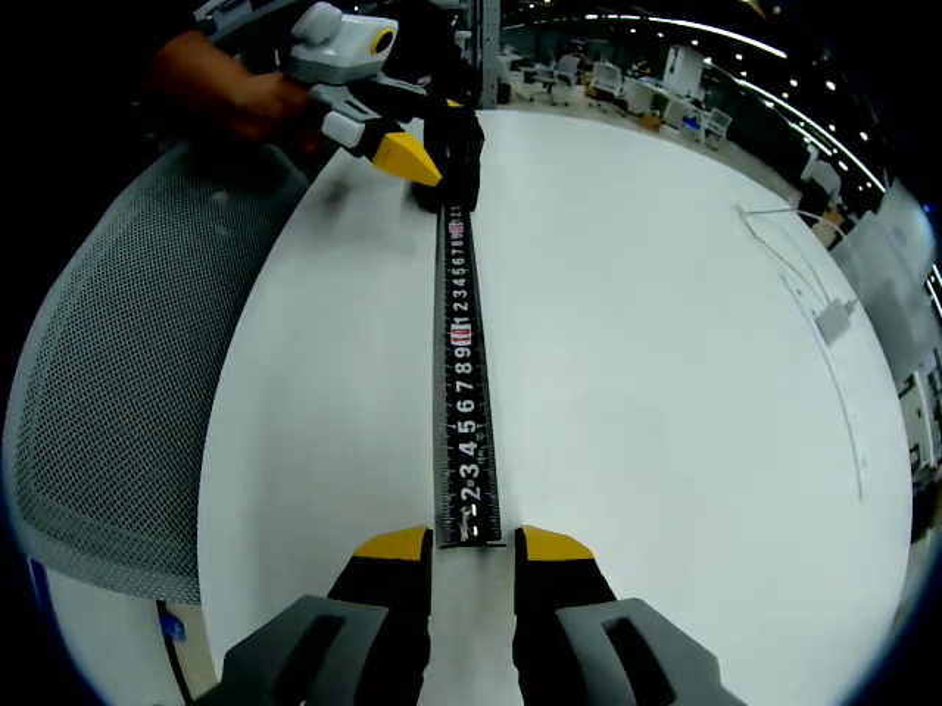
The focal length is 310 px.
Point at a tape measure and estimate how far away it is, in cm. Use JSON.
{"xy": [468, 506], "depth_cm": 11.3}
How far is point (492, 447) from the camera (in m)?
0.134
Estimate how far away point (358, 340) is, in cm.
17.1
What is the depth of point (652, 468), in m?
0.139
